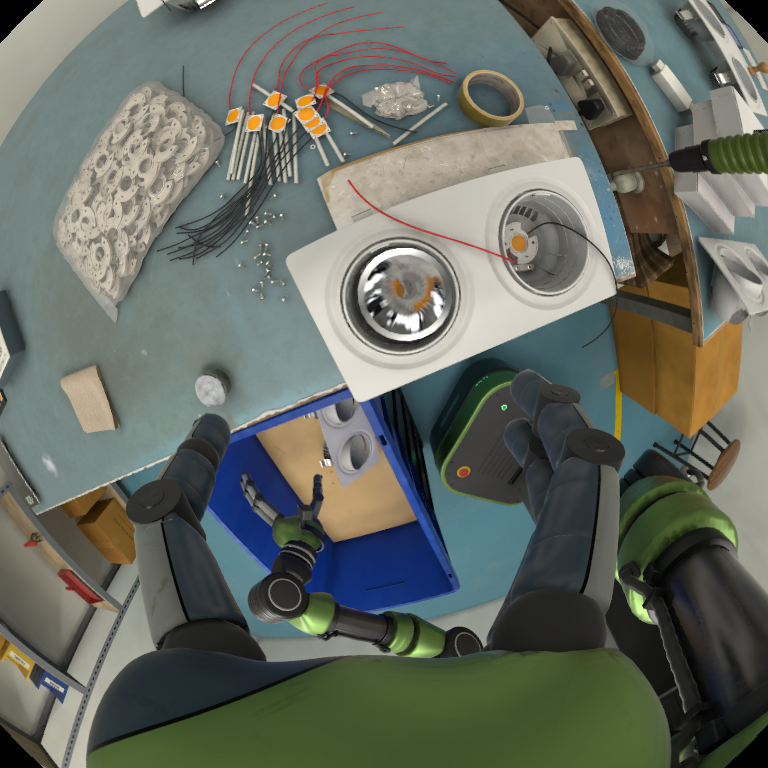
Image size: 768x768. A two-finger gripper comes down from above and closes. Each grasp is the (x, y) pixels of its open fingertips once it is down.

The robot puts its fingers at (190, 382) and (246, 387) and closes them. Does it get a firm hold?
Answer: Yes

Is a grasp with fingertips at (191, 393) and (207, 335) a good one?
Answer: No

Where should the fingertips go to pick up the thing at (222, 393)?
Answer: [[200, 364], [233, 404]]

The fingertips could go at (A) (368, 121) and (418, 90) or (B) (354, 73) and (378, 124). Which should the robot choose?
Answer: A

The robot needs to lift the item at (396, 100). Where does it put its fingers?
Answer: [[365, 102], [425, 111]]

